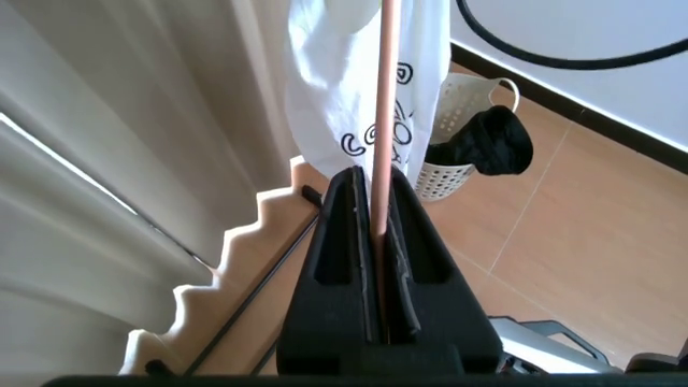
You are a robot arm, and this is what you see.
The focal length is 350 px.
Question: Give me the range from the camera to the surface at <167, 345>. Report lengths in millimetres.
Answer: 1133 millimetres, roughly.

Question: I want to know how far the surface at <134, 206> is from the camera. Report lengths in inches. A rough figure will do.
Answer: That's 29 inches.

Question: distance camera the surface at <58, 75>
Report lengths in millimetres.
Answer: Estimated at 522 millimetres.

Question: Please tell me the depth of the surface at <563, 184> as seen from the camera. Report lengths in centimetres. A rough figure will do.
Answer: It's 139 centimetres away.

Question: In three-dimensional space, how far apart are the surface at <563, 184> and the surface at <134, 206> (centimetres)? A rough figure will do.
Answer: The distance is about 147 centimetres.

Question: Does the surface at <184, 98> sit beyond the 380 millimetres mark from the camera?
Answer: Yes.

